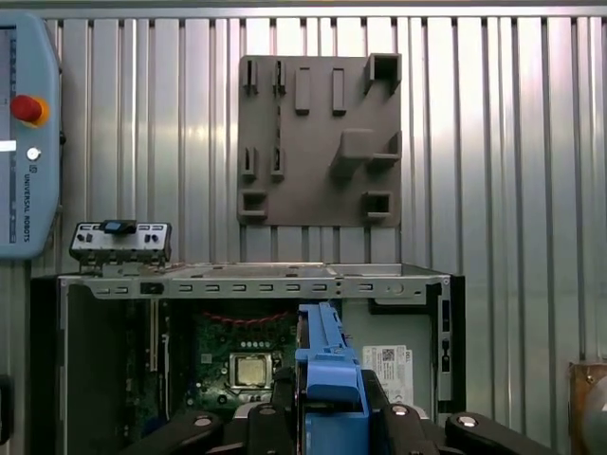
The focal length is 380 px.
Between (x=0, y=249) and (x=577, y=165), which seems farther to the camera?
(x=577, y=165)

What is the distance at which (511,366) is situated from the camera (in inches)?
18.92

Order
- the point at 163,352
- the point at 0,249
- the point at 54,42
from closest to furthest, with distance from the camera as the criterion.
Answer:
the point at 163,352
the point at 0,249
the point at 54,42

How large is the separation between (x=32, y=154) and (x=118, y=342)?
242mm

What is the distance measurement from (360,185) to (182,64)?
279mm

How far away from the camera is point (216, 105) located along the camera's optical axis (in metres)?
0.483

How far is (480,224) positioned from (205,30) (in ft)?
1.435

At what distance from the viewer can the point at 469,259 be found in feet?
1.583

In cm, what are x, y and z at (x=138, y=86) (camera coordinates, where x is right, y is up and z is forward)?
(-21.4, 18.9, 48.3)

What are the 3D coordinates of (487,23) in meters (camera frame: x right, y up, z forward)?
(0.243, 0.277, 0.492)

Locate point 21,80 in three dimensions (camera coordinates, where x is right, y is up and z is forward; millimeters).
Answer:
(-336, 181, 441)

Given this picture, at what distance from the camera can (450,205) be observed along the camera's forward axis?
0.484 metres

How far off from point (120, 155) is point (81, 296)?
21.6 centimetres

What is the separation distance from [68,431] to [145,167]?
0.995ft

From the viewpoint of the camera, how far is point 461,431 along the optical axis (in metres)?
0.100

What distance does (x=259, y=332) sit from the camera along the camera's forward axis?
1.501 feet

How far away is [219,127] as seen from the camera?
482 mm

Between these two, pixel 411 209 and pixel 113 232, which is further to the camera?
pixel 411 209

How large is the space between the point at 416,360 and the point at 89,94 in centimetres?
50.1

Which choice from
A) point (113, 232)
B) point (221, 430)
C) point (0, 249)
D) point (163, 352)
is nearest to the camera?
point (221, 430)

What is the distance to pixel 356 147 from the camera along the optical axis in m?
0.337

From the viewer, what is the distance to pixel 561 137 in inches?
19.21

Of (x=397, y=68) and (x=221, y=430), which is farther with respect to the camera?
(x=397, y=68)
